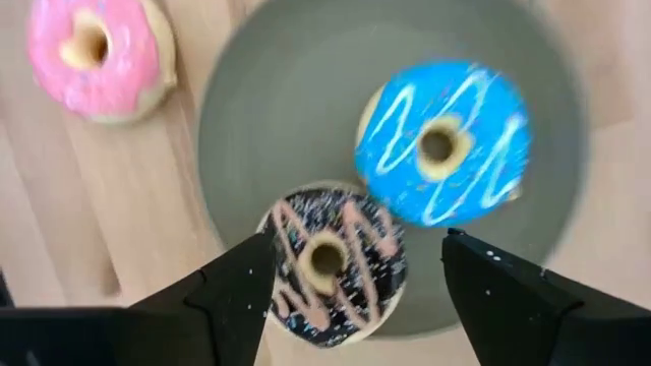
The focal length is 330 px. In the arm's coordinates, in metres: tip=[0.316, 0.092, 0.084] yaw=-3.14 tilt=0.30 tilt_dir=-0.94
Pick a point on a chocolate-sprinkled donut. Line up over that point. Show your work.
Chocolate-sprinkled donut: at (338, 240)
Going straight down, the gripper lands at: (368, 213)
Gap right in the picture ≈ -0.013 m
Gap up in the picture ≈ -0.011 m
Picture right, in the arm's axes = (cos(yaw), sin(yaw)) = (cos(-3.14), sin(-3.14)) = (-1.000, -0.002)
Picture up, in the arm's axes = (-sin(yaw), cos(yaw)) = (0.002, -1.000)
Move = gap right × picture right + gap up × picture up = -0.013 × (-1.000, -0.002) + (-0.011) × (0.002, -1.000) = (0.013, 0.011) m
New position = tip + move = (0.316, 0.092) + (0.013, 0.011) = (0.329, 0.103) m
Length of the move = √(0.013² + 0.011²) = 0.017 m
Lined up to begin with (within 0.02 m)? 0.017 < 0.02, so yes
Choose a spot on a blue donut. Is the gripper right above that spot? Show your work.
Blue donut: at (451, 100)
Going straight down, the gripper lands at: (368, 213)
Gap right in the picture ≈ 0.036 m
Gap up in the picture ≈ 0.052 m
Picture right, in the arm's axes = (cos(yaw), sin(yaw)) = (cos(-3.14), sin(-3.14)) = (-1.000, -0.002)
Picture up, in the arm's axes = (-sin(yaw), cos(yaw)) = (0.002, -1.000)
Move = gap right × picture right + gap up × picture up = 0.036 × (-1.000, -0.002) + 0.052 × (0.002, -1.000) = (-0.036, -0.052) m
New position = tip + move = (0.316, 0.092) + (-0.036, -0.052) = (0.280, 0.040) m
Length of the move = √((-0.036)² + (-0.052)²) = 0.063 m
Lined up (within 0.02 m)? 0.063 ≥ 0.02, so no
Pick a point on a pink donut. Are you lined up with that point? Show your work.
Pink donut: at (100, 40)
Going straight down, the gripper lands at: (368, 213)
Gap right in the picture ≈ -0.154 m
Gap up in the picture ≈ 0.090 m
Picture right, in the arm's axes = (cos(yaw), sin(yaw)) = (cos(-3.14), sin(-3.14)) = (-1.000, -0.002)
Picture up, in the arm's axes = (-sin(yaw), cos(yaw)) = (0.002, -1.000)
Move = gap right × picture right + gap up × picture up = -0.154 × (-1.000, -0.002) + 0.090 × (0.002, -1.000) = (0.154, -0.090) m
New position = tip + move = (0.316, 0.092) + (0.154, -0.090) = (0.470, 0.002) m
Length of the move = √(0.154² + (-0.090)²) = 0.178 m
Lined up (within 0.02 m)? 0.178 ≥ 0.02, so no
